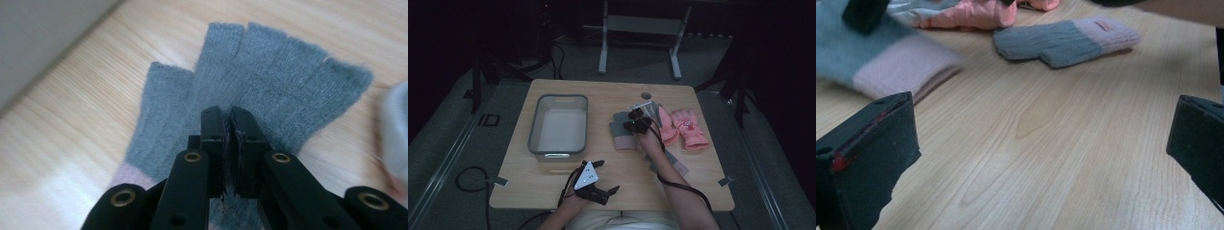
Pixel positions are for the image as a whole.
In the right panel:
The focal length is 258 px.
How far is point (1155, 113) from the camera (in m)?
0.20
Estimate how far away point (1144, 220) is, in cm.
13.4
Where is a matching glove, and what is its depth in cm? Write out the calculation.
Location: (1063, 41)
Edge pixels: (997, 52), (1137, 34)
Size in the image = √((1137 - 997)² + (52 - 34)²) = 141 px
Physical size ≈ 16.2 cm
Distance from the camera = focal length · physical size / size in the image = 258 · 16.2 / 141 = 29.6 cm
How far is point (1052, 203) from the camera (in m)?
0.14
